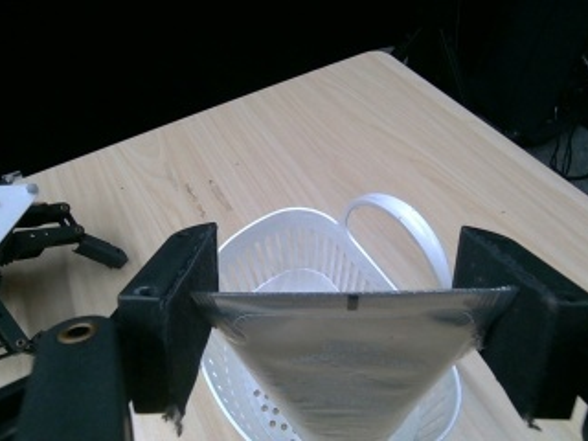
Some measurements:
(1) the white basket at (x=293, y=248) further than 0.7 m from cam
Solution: no
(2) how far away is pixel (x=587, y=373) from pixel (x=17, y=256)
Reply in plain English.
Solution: Just about 0.35 m.
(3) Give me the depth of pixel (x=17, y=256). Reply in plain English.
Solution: Estimated at 0.31 m.
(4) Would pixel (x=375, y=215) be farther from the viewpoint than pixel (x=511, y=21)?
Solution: no
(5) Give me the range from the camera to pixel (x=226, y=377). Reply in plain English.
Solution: 0.26 m from the camera.
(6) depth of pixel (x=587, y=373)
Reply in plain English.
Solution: Looks like 0.06 m.
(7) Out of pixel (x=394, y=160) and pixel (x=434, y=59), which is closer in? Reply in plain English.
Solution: Closer: pixel (x=394, y=160)
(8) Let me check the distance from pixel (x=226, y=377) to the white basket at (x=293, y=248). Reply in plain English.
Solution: Roughly 0.10 m in a straight line.
